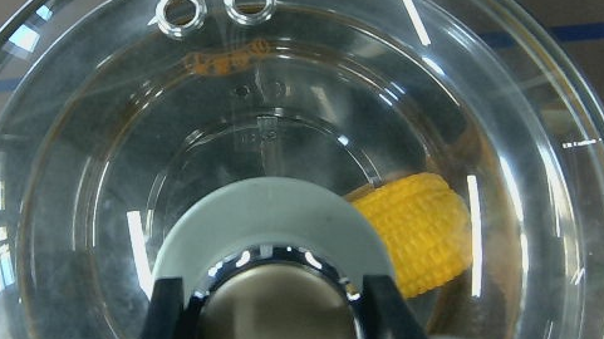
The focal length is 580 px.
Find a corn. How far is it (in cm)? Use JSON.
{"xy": [415, 232], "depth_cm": 22.4}
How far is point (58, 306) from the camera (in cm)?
23.4
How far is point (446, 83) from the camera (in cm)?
23.1
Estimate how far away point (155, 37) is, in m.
0.242
